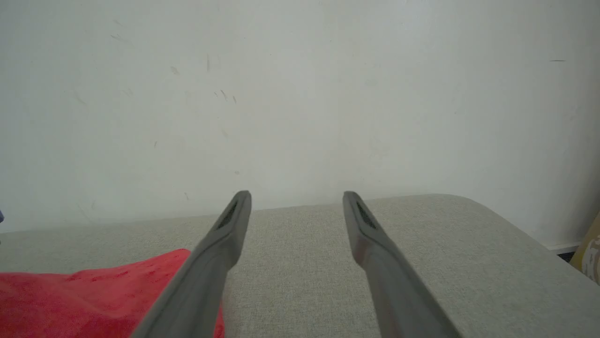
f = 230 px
The picture puts point column 266, row 129 at a depth of 475 millimetres.
Going straight from point column 282, row 43 to point column 505, row 44 covers 427 millimetres.
Point column 253, row 125 lies at a distance from point column 509, row 50 of about 525 millimetres.
distance from point column 290, row 35 to point column 266, row 129 is roughly 177 millimetres
The camera sees point column 122, row 81 at a depth of 421 millimetres.
Measured from the camera, point column 253, row 125 is 470 millimetres away.
The camera sees point column 509, row 50 at a depth of 427 millimetres.
